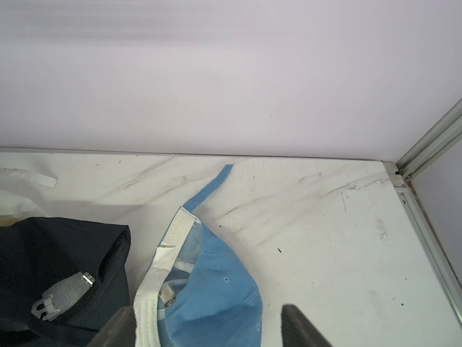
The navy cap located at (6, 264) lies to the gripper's left.
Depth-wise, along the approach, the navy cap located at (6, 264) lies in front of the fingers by 0.150 meters.
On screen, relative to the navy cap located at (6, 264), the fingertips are lower.
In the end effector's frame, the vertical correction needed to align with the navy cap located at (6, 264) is 0.119 meters down.
